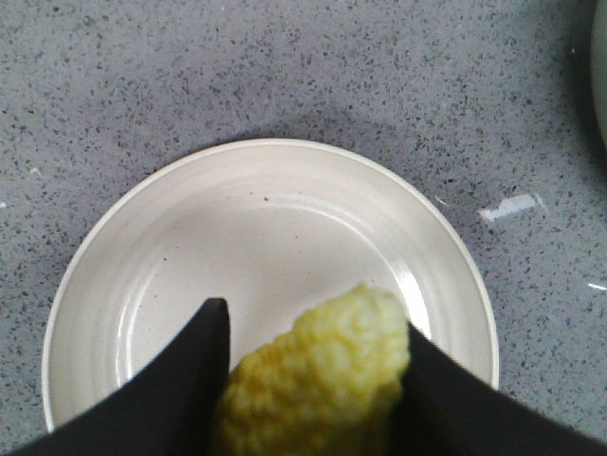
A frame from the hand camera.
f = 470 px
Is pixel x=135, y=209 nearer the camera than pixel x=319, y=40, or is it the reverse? Pixel x=135, y=209.
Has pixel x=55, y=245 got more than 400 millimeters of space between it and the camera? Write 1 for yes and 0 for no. 0
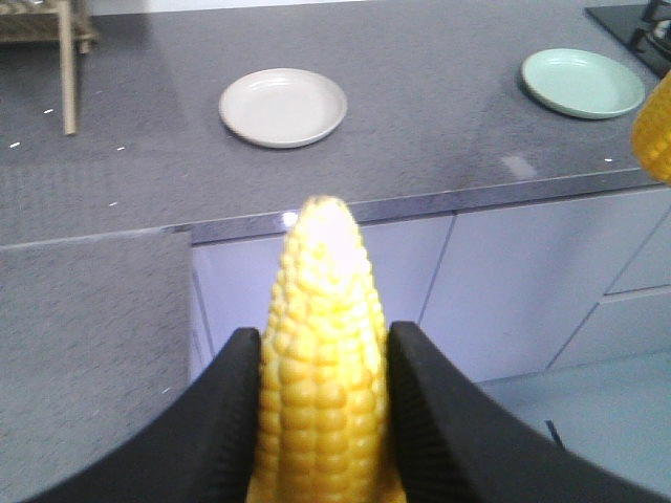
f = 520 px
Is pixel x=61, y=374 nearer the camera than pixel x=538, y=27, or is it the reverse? Pixel x=61, y=374.
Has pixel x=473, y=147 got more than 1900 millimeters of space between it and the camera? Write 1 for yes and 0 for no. 0
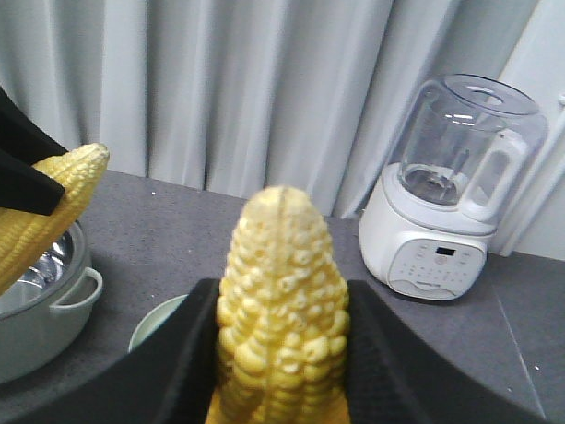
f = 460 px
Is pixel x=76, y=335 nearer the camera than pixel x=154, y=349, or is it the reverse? Pixel x=154, y=349.
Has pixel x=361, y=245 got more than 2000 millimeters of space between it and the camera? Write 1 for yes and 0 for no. 0
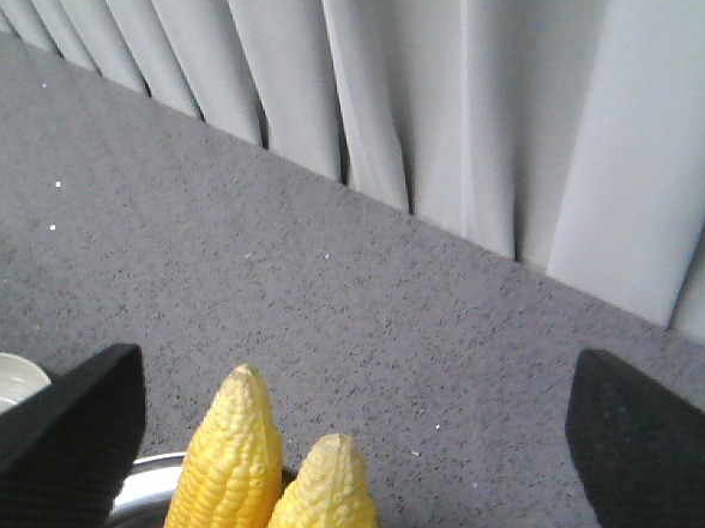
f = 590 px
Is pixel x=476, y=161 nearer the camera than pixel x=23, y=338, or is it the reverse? Pixel x=476, y=161.
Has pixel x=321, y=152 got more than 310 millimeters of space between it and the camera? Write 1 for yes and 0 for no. 1
